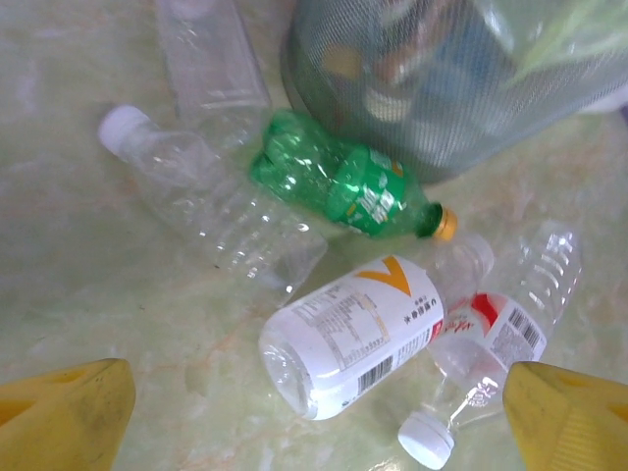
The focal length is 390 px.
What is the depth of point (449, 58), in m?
0.212
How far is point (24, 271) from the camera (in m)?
0.215
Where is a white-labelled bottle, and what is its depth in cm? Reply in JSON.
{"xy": [332, 343], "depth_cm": 20.0}
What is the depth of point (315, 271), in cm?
28.7
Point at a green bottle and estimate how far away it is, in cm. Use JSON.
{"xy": [347, 182], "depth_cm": 25.6}
